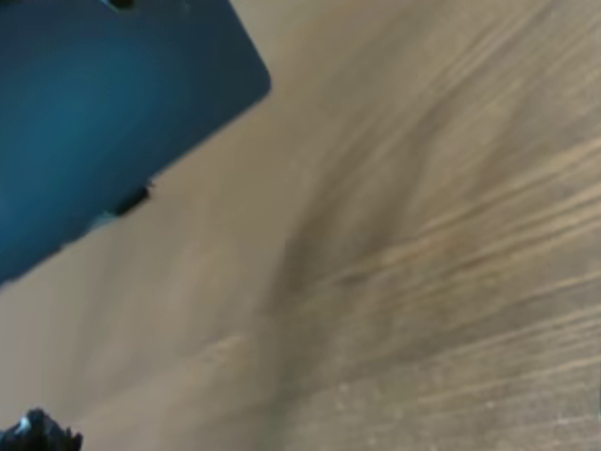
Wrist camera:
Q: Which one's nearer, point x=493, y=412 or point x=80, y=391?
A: point x=493, y=412
